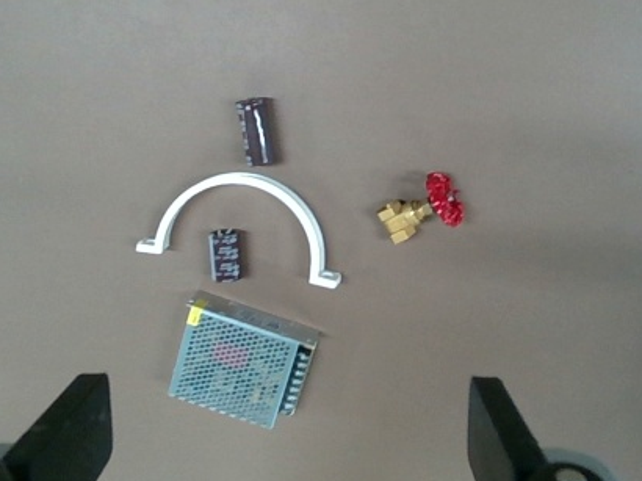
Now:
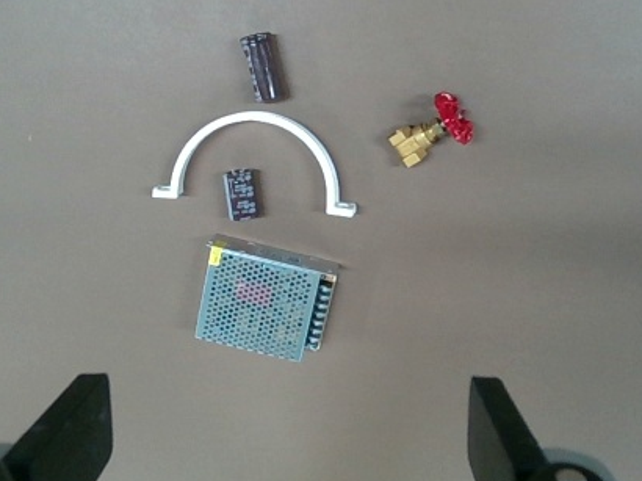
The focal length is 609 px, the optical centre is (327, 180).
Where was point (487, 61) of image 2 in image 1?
[484, 143]
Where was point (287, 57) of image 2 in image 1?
[282, 122]
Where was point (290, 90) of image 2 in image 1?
[282, 154]
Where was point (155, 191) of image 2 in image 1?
[140, 245]
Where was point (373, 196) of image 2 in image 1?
[358, 268]
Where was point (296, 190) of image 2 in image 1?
[282, 254]
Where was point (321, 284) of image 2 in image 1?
[300, 351]
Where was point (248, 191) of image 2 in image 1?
[232, 254]
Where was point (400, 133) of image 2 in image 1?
[389, 209]
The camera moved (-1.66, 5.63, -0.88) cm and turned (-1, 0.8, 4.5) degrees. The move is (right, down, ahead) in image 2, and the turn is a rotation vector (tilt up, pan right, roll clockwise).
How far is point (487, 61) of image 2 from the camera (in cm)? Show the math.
Same point in image 1: (484, 143)
Lens distortion: small
Without the rotation = (484, 143) rotated by (1, -0.8, -4.5) degrees = (471, 121)
Parallax in y = 121 − 61 = 60 px
Pixels from centre = 121 − 180 = -59 px
Depth = (focal length × move down − pixels from centre × move ahead) / parallax = (609 × 5.63 − (-59) × (-0.88)) / 60 = (3428.67 − 51.92) / 60 = 3376.75 / 60 = 56.3 cm
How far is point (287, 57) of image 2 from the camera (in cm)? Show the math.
Same point in image 1: (282, 122)
Lens distortion: small
Without the rotation = (282, 122) rotated by (1, -0.8, -4.5) degrees = (269, 115)
Parallax in y = 115 − 57 = 58 px
Pixels from centre = 115 − 180 = -65 px
Depth = (focal length × move down − pixels from centre × move ahead) / parallax = (609 × 5.63 − (-65) × (-0.88)) / 58 = (3428.67 − 57.2) / 58 = 3371.47 / 58 = 58.1 cm
